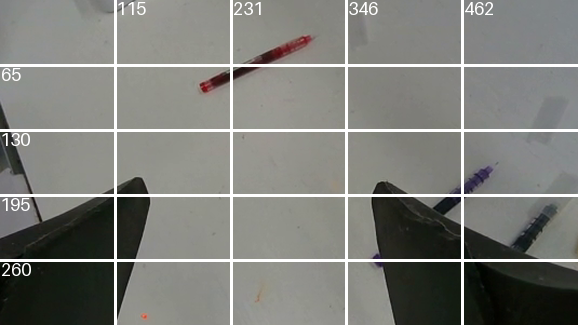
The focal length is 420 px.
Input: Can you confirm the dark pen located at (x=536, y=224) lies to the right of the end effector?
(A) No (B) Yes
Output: (B)
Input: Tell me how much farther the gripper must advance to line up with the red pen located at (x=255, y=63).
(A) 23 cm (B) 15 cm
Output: (A)
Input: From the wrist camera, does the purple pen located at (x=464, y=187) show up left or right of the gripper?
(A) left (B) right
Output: (B)
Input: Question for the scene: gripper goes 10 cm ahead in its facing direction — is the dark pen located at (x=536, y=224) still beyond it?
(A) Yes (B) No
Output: (B)
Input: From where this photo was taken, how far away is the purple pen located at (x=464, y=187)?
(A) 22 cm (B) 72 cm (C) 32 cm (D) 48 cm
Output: (C)
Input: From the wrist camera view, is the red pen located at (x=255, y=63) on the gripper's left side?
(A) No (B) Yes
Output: (B)
